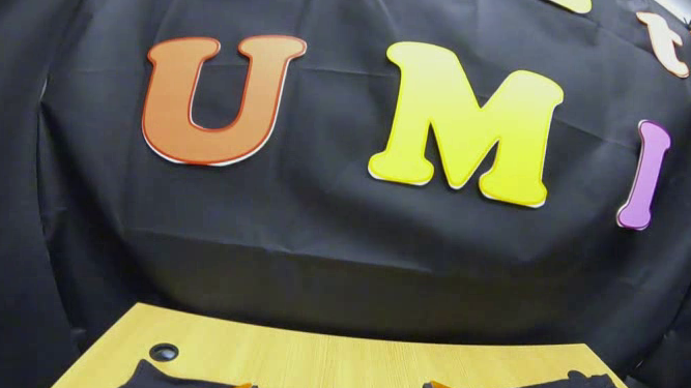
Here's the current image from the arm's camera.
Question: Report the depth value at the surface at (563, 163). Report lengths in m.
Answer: 0.584

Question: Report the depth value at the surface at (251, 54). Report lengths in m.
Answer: 0.566

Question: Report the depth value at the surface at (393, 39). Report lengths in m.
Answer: 0.569

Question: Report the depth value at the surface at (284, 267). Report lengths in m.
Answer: 0.597

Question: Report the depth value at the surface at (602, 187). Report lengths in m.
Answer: 0.588

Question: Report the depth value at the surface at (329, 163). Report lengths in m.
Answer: 0.588

